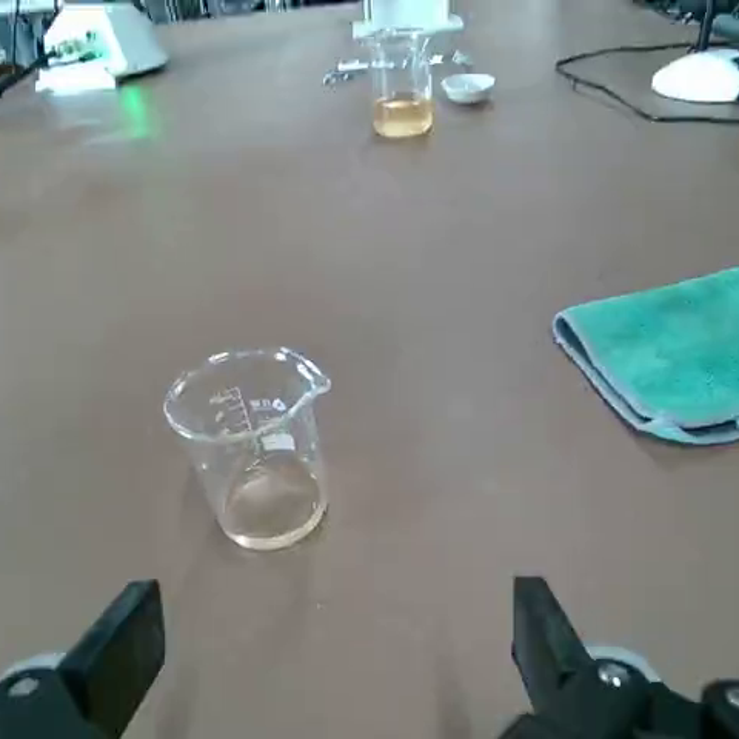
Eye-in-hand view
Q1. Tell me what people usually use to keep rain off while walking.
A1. An umbrella or a raincoat

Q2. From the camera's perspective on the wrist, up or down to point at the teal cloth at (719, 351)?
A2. Up.

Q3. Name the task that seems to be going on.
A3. Handling glassware, perhaps picking up a beaker

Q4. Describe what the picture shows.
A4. An empty glass beaker stands on a brown tabletop in front of black gripper jaws, with a folded green cloth to the right and a beaker of amber liquid, a small white dish and some white equipment further back.

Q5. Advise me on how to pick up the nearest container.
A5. Grip its sides gently; it's glass

